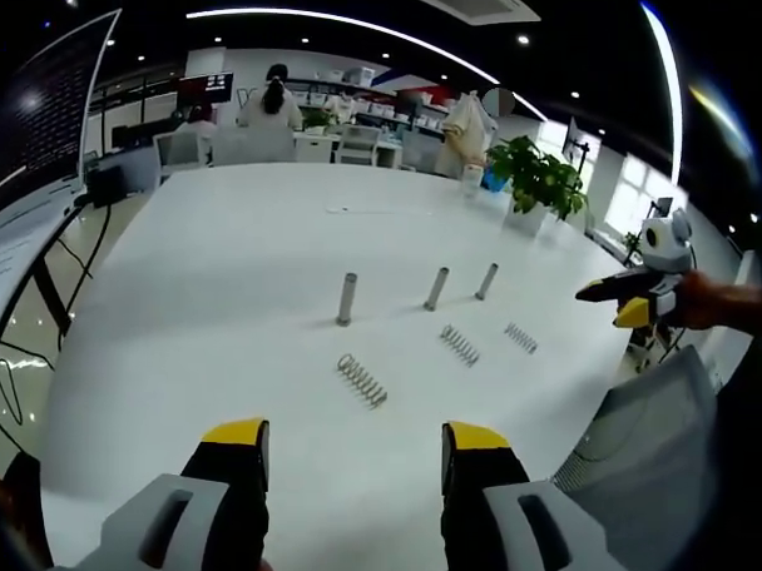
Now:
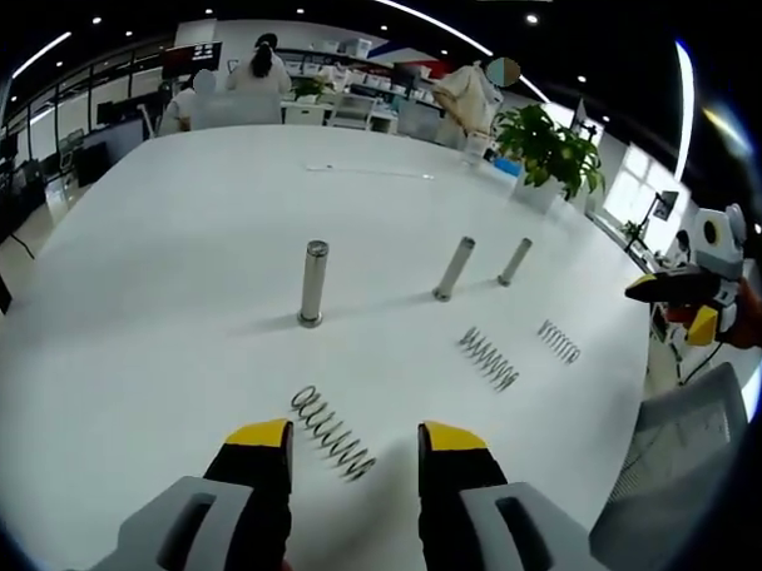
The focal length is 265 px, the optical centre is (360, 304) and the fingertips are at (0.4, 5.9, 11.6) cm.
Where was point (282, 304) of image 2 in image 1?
[319, 313]
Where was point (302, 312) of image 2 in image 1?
[339, 316]
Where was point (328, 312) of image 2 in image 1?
[354, 317]
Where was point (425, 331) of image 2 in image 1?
[418, 329]
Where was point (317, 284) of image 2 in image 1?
[350, 299]
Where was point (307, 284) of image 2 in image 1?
[344, 299]
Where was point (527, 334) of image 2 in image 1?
[494, 333]
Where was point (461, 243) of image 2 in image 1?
[440, 271]
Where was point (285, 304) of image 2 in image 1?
[321, 312]
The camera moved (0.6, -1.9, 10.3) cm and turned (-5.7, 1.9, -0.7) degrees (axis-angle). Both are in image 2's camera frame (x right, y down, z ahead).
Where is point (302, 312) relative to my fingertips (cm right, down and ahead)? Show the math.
Same point in image 1: (339, 316)
Lens distortion: small
Without the rotation = (339, 316) rotated by (5.7, -1.9, 0.7) degrees = (330, 289)
Parallax in x = 330 - 302 = 28 px
Pixels from centre = 330 - 360 = -30 px
Depth = (focal length * move right - pixels from centre * move ahead) / parallax = (265 * 0.6 - (-30) * 10.3) / 28 = (159 - (-309)) / 28 = 468 / 28 = 16.7 cm
Right of the camera = (x - centre x) * depth / focal length = (302 - 360) * 16.7 / 265 = -3.7 cm
Down from the camera = (y - centre y) * depth / focal length = (312 - 304) * 16.7 / 265 = 0.5 cm
From the fingertips = (right, down, depth) - fingertips = (-3.7, 0.5, 16.7) - (0.4, 5.9, 11.6) = (-4.1, -5.4, 5.1) cm
Between the fingers? no
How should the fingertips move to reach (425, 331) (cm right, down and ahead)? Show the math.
Same point in image 1: (418, 329)
Lens distortion: too large to triangulate
Estimated depth ~ 19.2 cm
Right of the camera = (x - centre x) * depth / focal length = (425 - 360) * 19.2 / 265 = 4.7 cm
Down from the camera = (y - centre y) * depth / focal length = (331 - 304) * 19.2 / 265 = 2.0 cm
From the fingertips = (right, down, depth) - fingertips = (4.7, 2.0, 19.2) - (0.4, 5.9, 11.6) = (4.3, -3.9, 7.6) cm
Between the fingers? no
